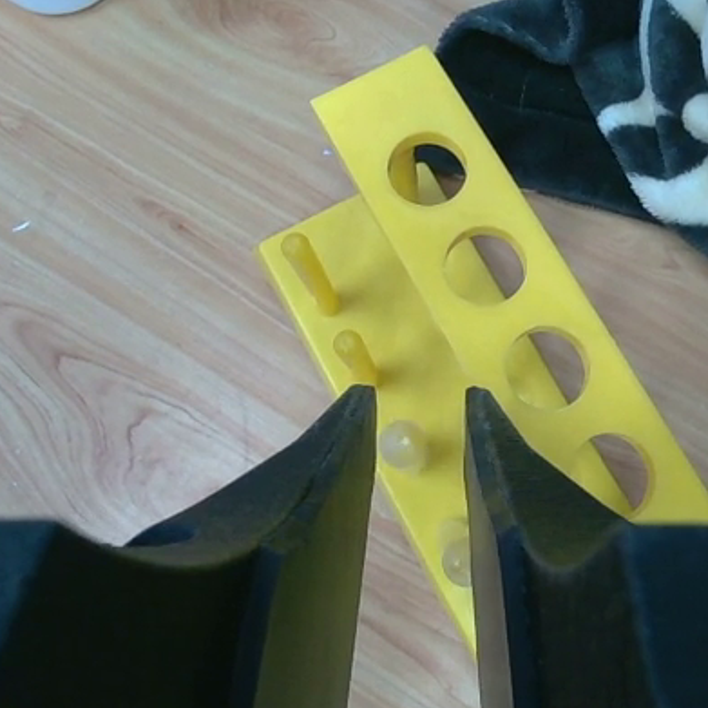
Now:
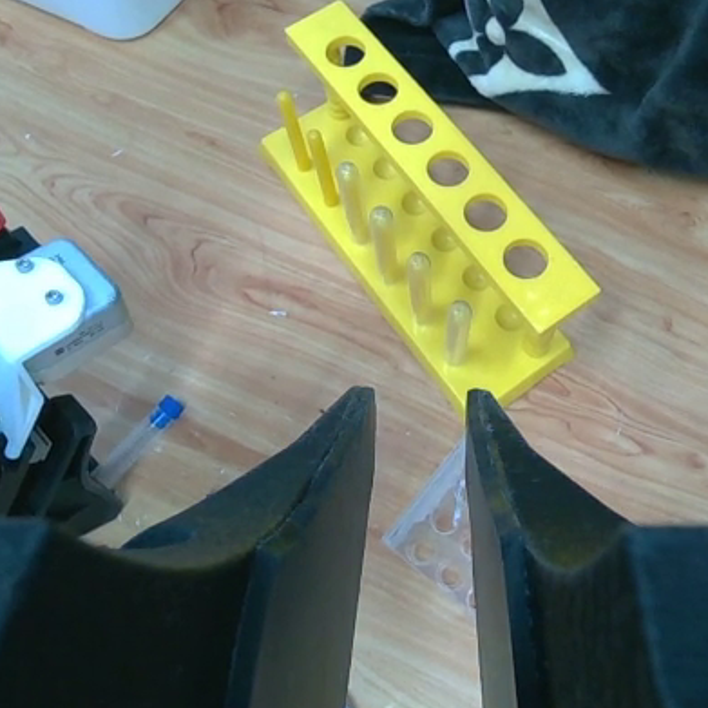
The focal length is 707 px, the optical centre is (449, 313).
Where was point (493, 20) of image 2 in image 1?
[705, 101]
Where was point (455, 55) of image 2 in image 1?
[609, 130]
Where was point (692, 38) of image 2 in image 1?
out of view
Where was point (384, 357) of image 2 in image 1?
[430, 670]
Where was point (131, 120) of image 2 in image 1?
[50, 166]
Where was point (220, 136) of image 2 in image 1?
[193, 215]
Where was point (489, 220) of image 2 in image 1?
hidden
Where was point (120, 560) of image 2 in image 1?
on the gripper
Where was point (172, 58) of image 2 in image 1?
[129, 58]
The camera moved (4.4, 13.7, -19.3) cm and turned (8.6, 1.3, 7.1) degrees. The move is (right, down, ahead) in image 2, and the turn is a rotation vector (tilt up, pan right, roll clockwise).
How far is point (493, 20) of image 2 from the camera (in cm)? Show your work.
Same point in image 1: (705, 101)
Lens distortion: small
With the camera's turn undone = (705, 101) rotated by (-8.6, -1.3, -7.1) degrees = (658, 186)
Shift in y = 186 − 20 = 166 px
Pixels from centre = 186 − 313 = -127 px
Depth = (focal length × move down − pixels from centre × move ahead) ÷ shift = (707 × 13.7 − (-127) × (-19.3)) ÷ 166 = (9685.9 − 2451.1) ÷ 166 = 7234.8 ÷ 166 = 43.6 cm
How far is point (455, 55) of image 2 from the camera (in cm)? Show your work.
Same point in image 1: (609, 130)
Lens distortion: small
With the camera's turn undone = (609, 130) rotated by (-8.6, -1.3, -7.1) degrees = (571, 223)
Shift in y = 223 − 55 = 168 px
Pixels from centre = 223 − 313 = -90 px
Depth = (focal length × move down − pixels from centre × move ahead) ÷ shift = (707 × 13.7 − (-90) × (-19.3)) ÷ 168 = (9685.9 − 1737) ÷ 168 = 7948.9 ÷ 168 = 47.3 cm
